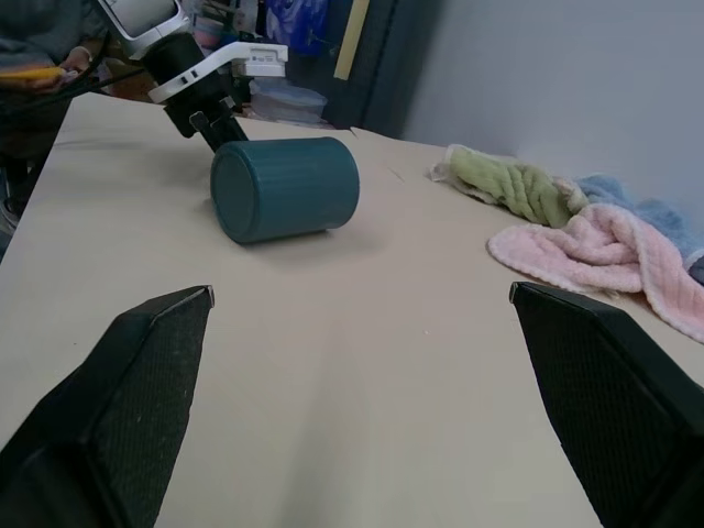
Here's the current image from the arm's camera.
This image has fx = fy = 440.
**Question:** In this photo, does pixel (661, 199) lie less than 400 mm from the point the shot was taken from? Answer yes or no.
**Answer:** no

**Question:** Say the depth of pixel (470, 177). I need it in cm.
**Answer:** about 59.6 cm

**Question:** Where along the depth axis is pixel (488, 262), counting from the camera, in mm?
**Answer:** about 431 mm

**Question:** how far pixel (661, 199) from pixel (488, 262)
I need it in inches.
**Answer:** about 16.3 in

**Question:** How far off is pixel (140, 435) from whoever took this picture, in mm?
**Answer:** about 64 mm

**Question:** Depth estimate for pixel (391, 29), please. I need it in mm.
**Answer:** about 1062 mm

